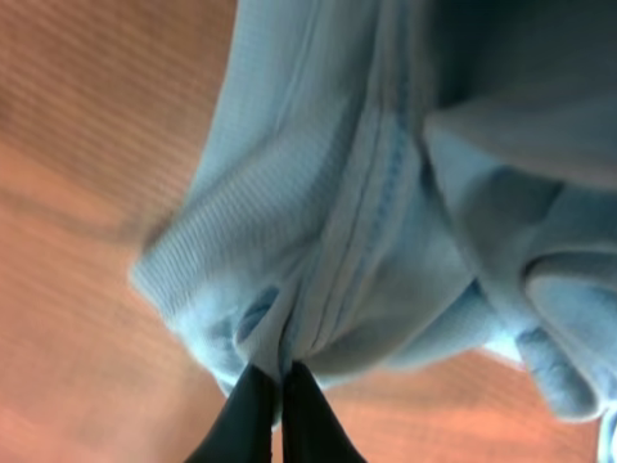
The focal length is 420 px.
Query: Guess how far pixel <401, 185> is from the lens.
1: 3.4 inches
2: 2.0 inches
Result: 1
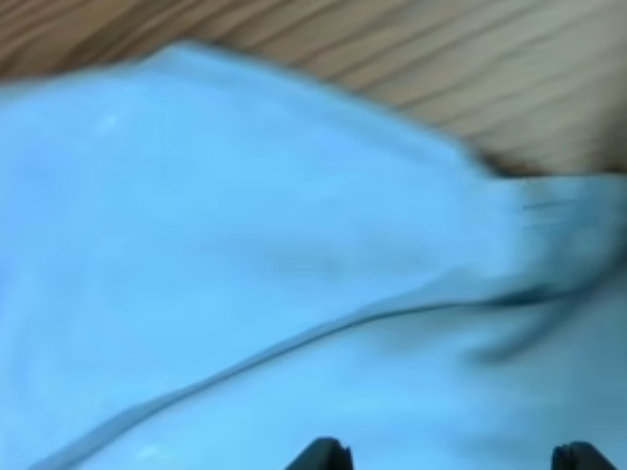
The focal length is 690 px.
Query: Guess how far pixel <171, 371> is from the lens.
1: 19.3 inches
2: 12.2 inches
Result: 2
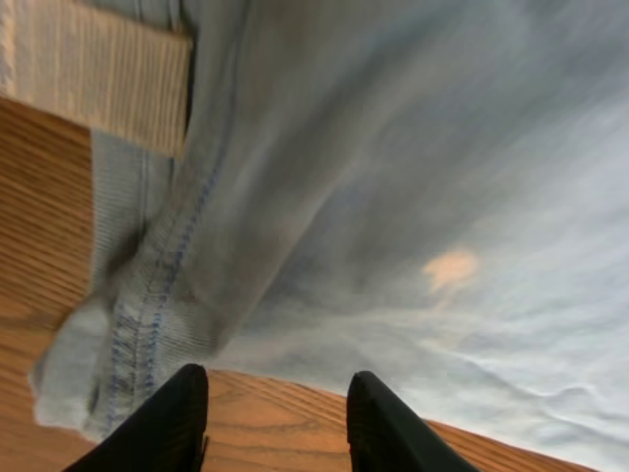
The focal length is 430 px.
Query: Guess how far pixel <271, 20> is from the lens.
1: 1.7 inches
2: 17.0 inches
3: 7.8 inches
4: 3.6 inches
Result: 4
